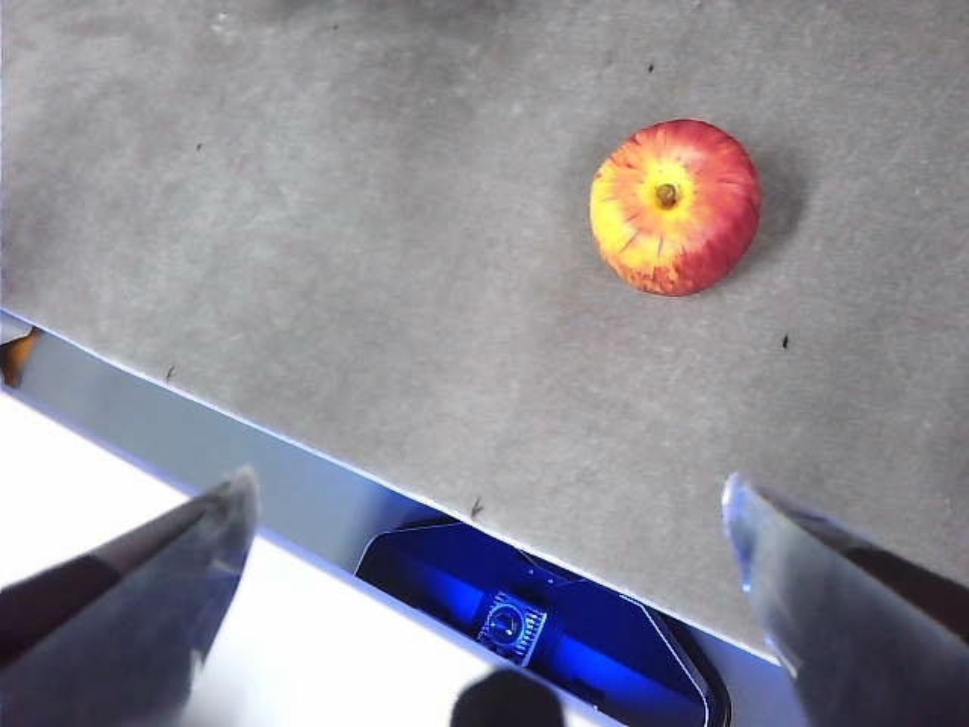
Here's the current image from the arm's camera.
Input: I need the width of the apple.
(a) 2.6 in
(b) 4.9 in
Output: a
